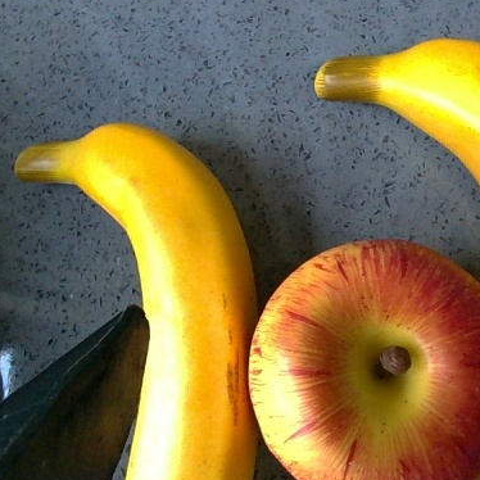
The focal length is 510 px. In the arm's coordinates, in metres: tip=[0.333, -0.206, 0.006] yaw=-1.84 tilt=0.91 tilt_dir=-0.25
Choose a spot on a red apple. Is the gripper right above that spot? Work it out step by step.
Red apple: pixel (386, 368)
Spot straight below the gripper: (342, 339)
Gap right in the image ≈ 0.010 m
Gap up in the image ≈ -0.007 m
Image right, in the arm's axes = (cos(yaw), sin(yaw)) = (cos(-1.84), sin(-1.84)) = (-0.266, -0.964)
Image up, in the arm's axes = (-sin(yaw), cos(yaw)) = (0.964, -0.266)
Move = gap right * image right + gap up * image up = 0.010 * (-0.266, -0.964) + (-0.007) * (0.964, -0.266) = (-0.009, -0.008) m
Goal = tip + move = (0.333, -0.206) + (-0.009, -0.008) = (0.324, -0.214) m
Distance to move = sqrt((-0.009)^2 + (-0.008)^2) = 0.012 m
Lined up (within 0.02 m)? 0.012 < 0.02, so yes
